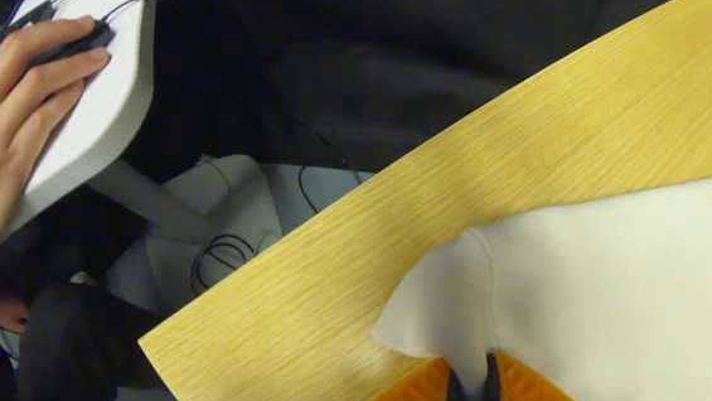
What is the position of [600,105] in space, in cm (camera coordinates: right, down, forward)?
(12.0, -5.6, 17.0)

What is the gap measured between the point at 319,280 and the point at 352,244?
0.84 inches

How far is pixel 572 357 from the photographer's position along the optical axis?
13.1cm

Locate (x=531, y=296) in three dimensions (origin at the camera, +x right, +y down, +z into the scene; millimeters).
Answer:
(67, 44, 144)

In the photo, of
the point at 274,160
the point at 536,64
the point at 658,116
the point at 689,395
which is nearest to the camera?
the point at 689,395

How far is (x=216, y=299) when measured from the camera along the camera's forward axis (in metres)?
0.162

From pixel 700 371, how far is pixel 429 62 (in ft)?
2.562

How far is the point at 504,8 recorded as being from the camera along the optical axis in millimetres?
610

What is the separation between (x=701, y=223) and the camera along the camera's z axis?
137 millimetres

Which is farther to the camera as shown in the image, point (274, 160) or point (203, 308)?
point (274, 160)

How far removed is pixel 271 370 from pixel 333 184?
3.268 ft

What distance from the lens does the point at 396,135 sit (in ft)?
3.307

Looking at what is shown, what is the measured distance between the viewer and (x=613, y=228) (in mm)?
146

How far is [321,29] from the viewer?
703 mm

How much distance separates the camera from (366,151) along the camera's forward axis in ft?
3.547

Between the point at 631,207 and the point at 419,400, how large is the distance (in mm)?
130

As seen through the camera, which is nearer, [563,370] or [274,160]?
[563,370]

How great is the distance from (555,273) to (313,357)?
105 millimetres

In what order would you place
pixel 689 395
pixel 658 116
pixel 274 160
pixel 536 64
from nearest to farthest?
pixel 689 395 < pixel 658 116 < pixel 536 64 < pixel 274 160

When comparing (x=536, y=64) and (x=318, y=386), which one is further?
(x=536, y=64)

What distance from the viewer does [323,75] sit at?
82.7cm

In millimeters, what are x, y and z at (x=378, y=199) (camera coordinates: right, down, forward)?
(9, 0, 168)
